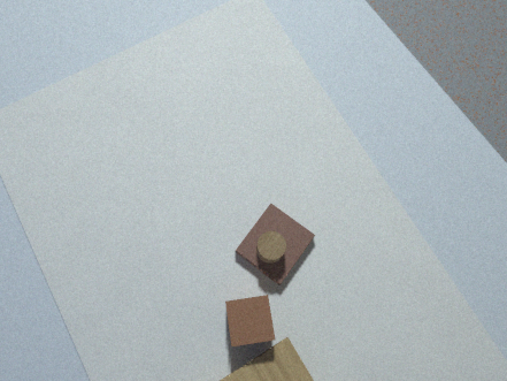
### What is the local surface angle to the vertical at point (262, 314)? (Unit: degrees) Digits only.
90

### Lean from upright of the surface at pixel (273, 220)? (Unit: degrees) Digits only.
90

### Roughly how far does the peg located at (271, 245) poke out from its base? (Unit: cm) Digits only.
2.2

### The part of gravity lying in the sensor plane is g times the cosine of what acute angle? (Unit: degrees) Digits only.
75

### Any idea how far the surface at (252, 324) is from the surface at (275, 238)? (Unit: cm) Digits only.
8.1

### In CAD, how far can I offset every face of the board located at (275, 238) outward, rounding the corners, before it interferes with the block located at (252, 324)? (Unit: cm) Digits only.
1.8

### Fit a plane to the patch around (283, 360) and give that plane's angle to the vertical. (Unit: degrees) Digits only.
90

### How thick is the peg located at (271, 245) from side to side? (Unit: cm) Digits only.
2.7

